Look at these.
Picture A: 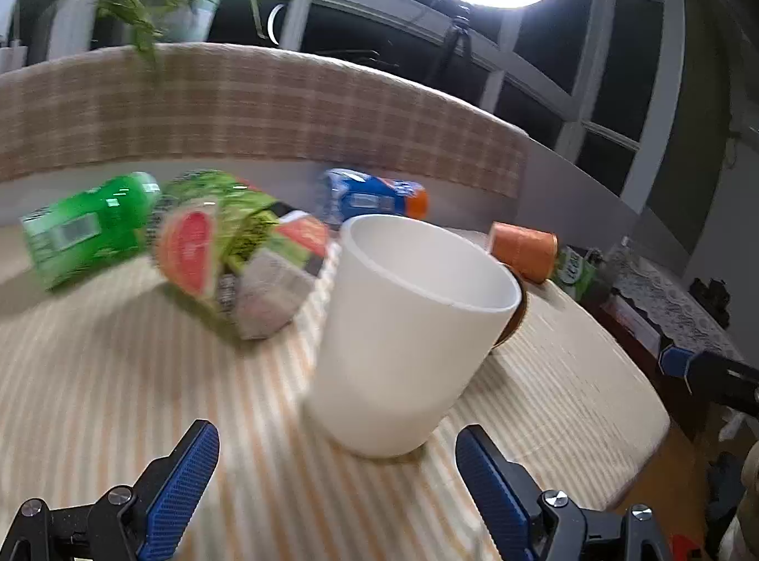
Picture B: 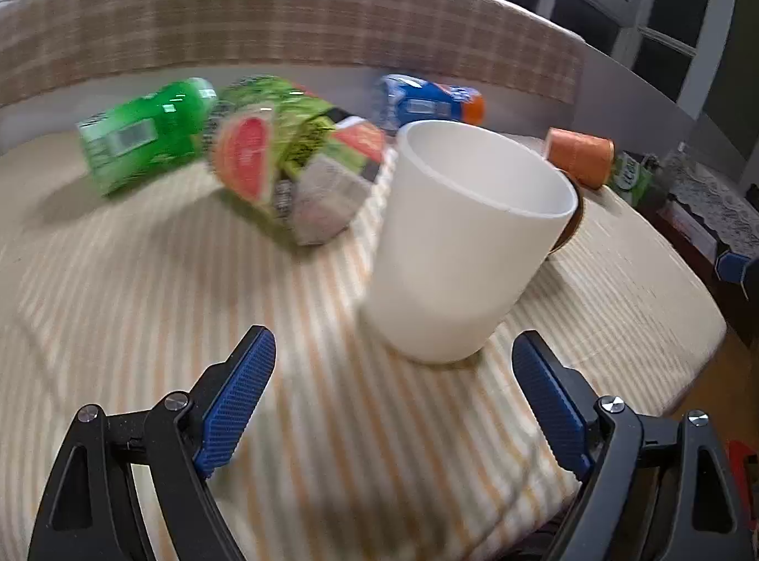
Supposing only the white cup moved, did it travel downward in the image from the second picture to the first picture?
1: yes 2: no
1: yes
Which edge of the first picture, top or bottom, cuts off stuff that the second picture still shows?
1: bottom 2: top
1: bottom
